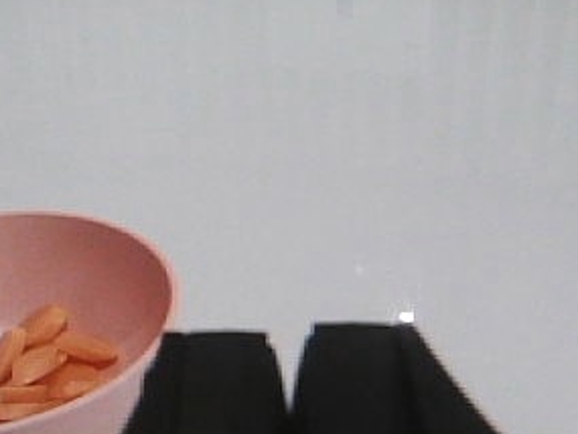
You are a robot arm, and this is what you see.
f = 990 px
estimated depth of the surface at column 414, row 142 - 0.590 metres
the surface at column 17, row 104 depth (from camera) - 0.650 metres
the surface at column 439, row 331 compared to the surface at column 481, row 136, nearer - the surface at column 439, row 331
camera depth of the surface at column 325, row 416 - 0.104 metres
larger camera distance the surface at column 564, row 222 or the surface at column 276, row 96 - the surface at column 276, row 96
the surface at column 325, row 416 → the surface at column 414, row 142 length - 0.496 metres
